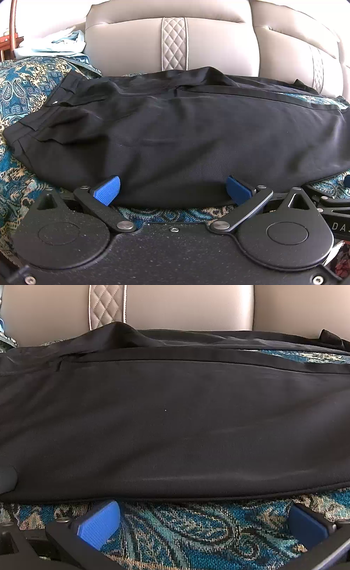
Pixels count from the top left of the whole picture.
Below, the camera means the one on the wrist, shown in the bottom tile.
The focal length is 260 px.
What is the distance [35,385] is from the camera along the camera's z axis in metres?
0.285

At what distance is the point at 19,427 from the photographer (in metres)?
0.216

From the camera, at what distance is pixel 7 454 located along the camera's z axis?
0.188m

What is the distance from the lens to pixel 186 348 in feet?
1.046

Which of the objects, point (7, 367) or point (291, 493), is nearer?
point (291, 493)

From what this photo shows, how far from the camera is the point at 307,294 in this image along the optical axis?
507mm

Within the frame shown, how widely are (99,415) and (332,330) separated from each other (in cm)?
57.6

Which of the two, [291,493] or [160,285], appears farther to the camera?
[160,285]

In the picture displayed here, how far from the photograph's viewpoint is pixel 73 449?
7.47 inches

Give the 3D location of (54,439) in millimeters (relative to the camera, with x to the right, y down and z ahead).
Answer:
(-100, 9, 200)

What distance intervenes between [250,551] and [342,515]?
6.8 cm

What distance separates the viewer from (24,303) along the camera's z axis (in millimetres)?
552

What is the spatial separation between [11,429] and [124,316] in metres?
0.411

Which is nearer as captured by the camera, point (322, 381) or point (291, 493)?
point (291, 493)

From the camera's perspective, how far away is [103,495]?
0.510 ft

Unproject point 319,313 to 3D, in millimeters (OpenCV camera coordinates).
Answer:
(333, -277, 512)

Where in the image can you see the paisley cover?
[205, 534]

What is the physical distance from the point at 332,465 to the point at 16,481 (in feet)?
0.727
